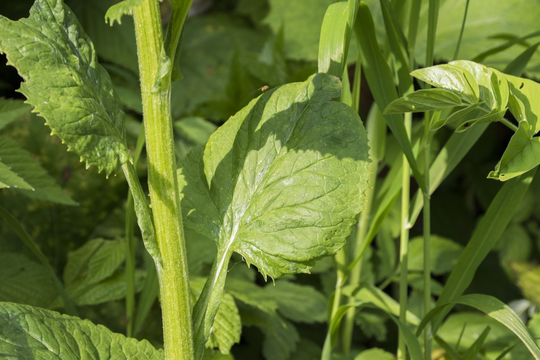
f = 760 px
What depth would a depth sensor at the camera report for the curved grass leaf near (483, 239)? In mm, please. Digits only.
453
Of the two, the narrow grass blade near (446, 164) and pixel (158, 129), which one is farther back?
narrow grass blade near (446, 164)
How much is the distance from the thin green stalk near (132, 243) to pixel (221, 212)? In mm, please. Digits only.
81
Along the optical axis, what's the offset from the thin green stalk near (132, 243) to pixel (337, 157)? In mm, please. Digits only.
-73
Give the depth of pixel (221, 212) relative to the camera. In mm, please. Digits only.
426
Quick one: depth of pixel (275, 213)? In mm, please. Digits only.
408
